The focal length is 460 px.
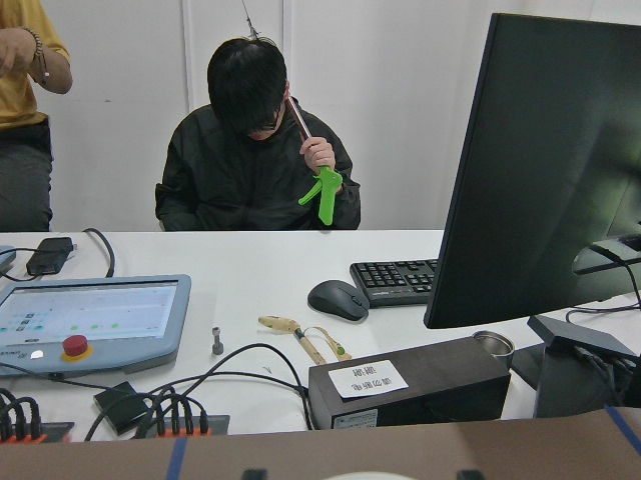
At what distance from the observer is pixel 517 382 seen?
63.2 centimetres

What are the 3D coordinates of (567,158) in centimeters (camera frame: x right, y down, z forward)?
(23.8, -7.8, 44.8)

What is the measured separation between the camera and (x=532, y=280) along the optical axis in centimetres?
51.5

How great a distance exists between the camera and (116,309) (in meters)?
0.708

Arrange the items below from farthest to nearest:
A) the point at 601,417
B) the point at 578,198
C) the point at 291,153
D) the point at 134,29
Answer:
the point at 134,29 → the point at 291,153 → the point at 578,198 → the point at 601,417

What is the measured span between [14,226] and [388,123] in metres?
1.648

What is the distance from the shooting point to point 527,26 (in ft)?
1.228

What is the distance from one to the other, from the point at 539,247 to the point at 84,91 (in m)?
2.091

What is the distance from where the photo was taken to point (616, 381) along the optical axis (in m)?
0.594

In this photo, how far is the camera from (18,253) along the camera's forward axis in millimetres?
920

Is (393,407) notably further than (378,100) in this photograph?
No

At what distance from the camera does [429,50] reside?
213.1cm

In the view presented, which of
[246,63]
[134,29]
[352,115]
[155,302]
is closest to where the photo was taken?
[155,302]

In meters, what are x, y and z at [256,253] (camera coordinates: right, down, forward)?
(-0.135, 0.031, 0.963)

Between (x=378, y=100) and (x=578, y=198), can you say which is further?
(x=378, y=100)

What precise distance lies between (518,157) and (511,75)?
77 mm

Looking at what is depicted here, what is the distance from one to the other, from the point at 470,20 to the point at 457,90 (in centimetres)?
30.6

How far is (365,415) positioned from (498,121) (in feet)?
1.062

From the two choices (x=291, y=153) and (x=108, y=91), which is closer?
(x=291, y=153)

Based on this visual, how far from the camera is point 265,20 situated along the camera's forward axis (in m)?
1.996

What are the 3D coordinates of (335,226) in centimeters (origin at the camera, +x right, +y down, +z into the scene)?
(3.7, -3.3, 128.0)

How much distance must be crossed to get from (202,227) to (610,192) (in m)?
1.027

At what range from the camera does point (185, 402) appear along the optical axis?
0.489 m
